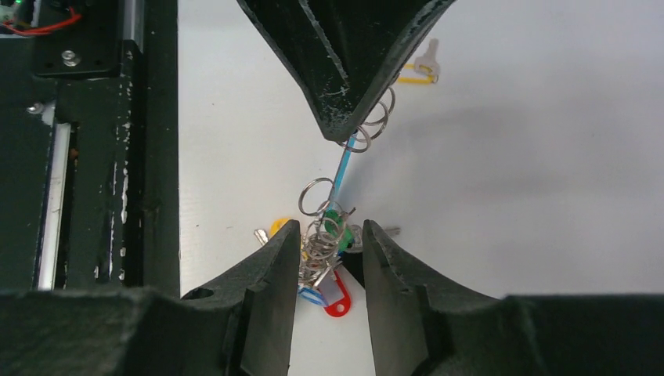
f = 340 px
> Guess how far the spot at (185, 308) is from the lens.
Roughly 1.6 in.
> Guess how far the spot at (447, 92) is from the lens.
Roughly 13.6 in.
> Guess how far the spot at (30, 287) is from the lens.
Roughly 9.6 in.
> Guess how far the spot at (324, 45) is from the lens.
Roughly 4.6 in.
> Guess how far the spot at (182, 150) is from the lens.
Roughly 11.7 in.
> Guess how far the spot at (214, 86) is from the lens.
Roughly 12.6 in.
